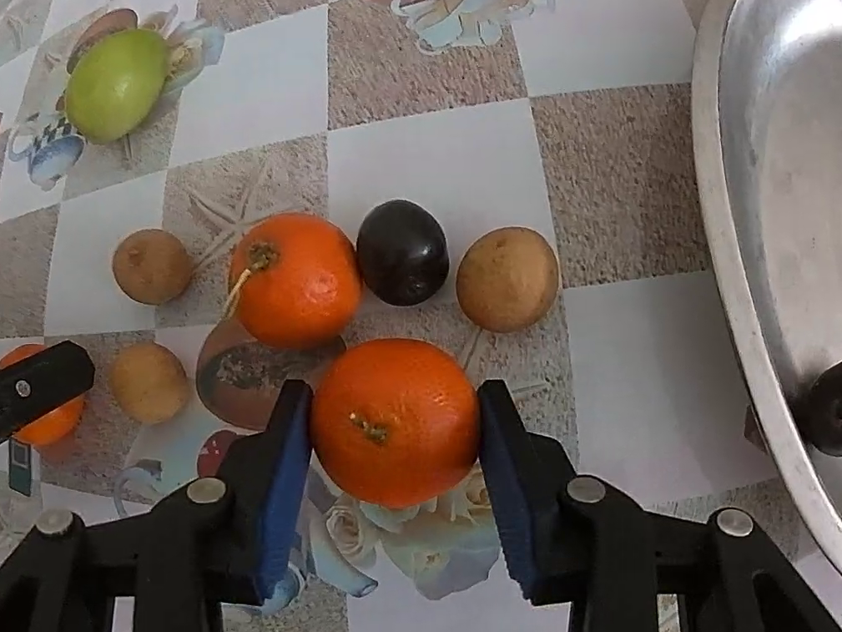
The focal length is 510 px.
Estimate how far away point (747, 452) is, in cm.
10.6
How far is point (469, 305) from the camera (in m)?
0.122
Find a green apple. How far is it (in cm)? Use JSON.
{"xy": [115, 95], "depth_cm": 16.7}
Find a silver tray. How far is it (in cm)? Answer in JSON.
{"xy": [766, 41], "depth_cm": 12.1}
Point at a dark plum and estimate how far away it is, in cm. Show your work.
Pixel: (402, 253)
Opposite edges: (393, 199), (411, 306)
Span in pixels = √((411 - 393)² + (306 - 199)²) = 109 px
Real span ≈ 2.8 cm
Distance from the camera = focal length · real span / span in pixels = 510 · 2.8 / 109 = 13.1 cm
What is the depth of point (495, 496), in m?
0.092
